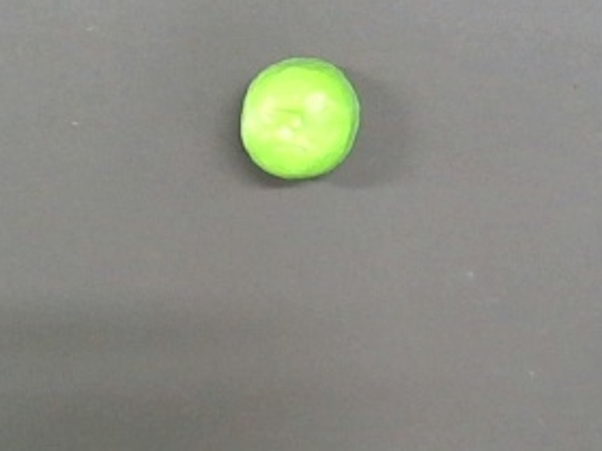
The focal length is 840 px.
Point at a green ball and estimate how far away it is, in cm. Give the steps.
Location: (299, 112)
Edge pixels: (299, 59), (299, 179)
Size in the image = 179 - 59 = 120 px
Physical size: about 7.1 cm
Depth = focal length * physical size / size in the image = 840 * 7.1 / 120 = 49.7 cm
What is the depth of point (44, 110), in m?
0.558
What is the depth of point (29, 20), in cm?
54.6
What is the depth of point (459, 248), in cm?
57.4
